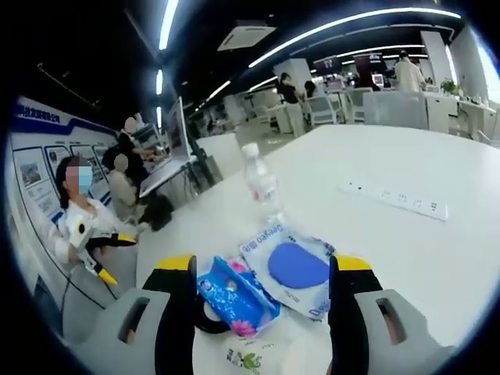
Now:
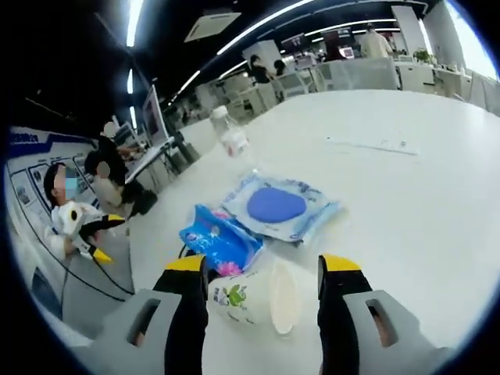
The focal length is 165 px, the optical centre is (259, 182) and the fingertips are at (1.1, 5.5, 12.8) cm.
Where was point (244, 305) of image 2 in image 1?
[257, 371]
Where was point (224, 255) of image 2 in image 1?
[239, 313]
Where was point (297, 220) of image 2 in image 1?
[318, 291]
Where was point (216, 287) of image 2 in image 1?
[230, 348]
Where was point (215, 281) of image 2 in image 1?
[229, 342]
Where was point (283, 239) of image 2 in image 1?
[302, 313]
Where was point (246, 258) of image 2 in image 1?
[261, 318]
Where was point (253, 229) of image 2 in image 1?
[272, 293]
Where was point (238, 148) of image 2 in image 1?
[265, 194]
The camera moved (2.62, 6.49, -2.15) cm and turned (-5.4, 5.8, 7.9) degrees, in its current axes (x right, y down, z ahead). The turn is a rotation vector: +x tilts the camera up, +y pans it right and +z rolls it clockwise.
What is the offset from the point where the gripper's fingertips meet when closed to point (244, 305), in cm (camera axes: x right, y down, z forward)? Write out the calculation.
In image 1: (257, 371)
Lens distortion: too large to triangulate
Depth by eye ~ 11.5 cm
Right of the camera ~ -1.3 cm
Down from the camera ~ 10.8 cm
Offset = (right, down, depth) - fingertips = (-1.3, 10.8, 11.5) - (1.1, 5.5, 12.8) = (-2.4, 5.3, -1.3) cm
Would the fingertips close on that exact spot? no
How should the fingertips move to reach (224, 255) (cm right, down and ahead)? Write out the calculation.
In image 1: (239, 313)
Lens distortion: too large to triangulate
Depth by eye ~ 21.0 cm
Right of the camera ~ -4.8 cm
Down from the camera ~ 10.1 cm
Offset = (right, down, depth) - fingertips = (-4.8, 10.1, 21.0) - (1.1, 5.5, 12.8) = (-5.9, 4.6, 8.2) cm
Would the fingertips close on that exact spot? no
